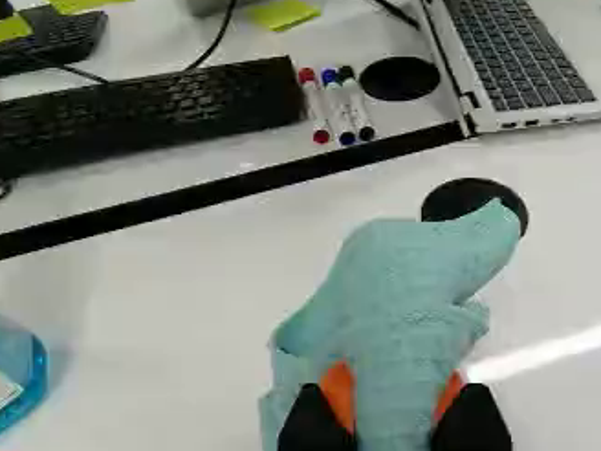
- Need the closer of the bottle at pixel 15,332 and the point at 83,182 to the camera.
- the bottle at pixel 15,332
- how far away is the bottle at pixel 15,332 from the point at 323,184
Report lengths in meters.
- 0.255 m
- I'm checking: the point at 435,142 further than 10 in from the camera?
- yes
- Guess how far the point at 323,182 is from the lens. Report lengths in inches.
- 16.6 in
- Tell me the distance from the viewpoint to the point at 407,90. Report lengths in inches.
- 19.3 in
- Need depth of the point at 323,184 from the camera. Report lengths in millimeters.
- 420 mm
